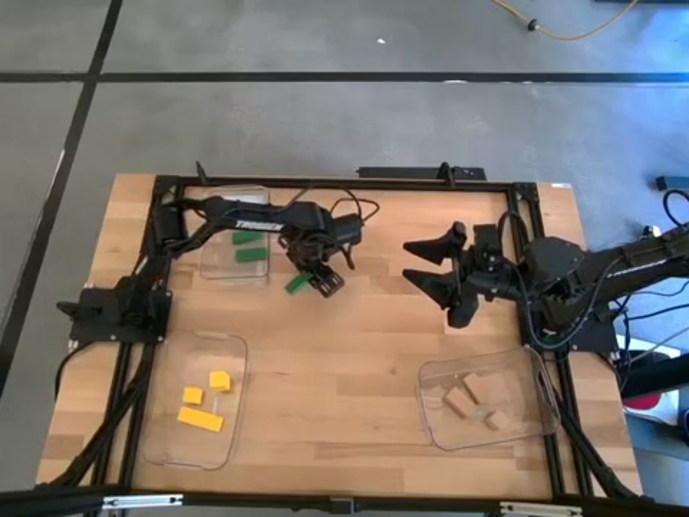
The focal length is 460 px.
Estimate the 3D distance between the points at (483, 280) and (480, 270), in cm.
2.1
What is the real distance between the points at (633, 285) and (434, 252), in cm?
38.8
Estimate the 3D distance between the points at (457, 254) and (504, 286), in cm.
8.6
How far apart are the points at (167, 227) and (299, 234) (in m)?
0.23
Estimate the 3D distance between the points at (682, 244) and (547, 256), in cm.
25.1
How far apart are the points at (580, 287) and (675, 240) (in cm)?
16.5
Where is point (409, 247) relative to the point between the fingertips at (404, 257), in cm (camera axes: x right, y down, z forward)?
1.2, -1.6, 2.4
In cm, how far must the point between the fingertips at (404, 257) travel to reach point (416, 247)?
3.6
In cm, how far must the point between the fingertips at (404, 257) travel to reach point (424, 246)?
4.4
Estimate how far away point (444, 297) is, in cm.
66.0
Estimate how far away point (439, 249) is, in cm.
71.7
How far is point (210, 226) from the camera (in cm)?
73.7
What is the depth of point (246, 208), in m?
0.78
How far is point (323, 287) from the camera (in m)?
0.98
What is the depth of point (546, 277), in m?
0.61
